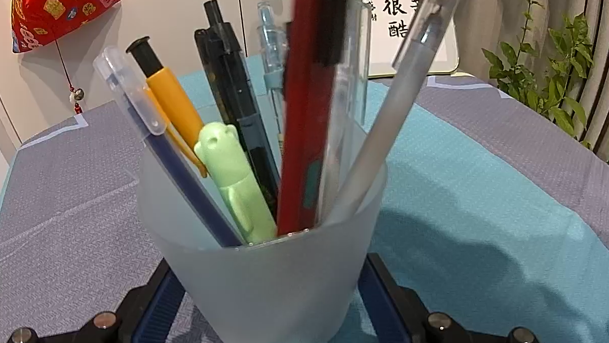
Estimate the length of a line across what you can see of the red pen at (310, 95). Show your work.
Actual size: about 1.3 cm
Endpoints: (284, 93), (331, 98)
Apparent size = sqrt((331 - 284)^2 + (98 - 93)^2) = 47 px
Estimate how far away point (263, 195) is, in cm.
10.7
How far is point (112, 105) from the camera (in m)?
0.345
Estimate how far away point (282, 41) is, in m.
0.100
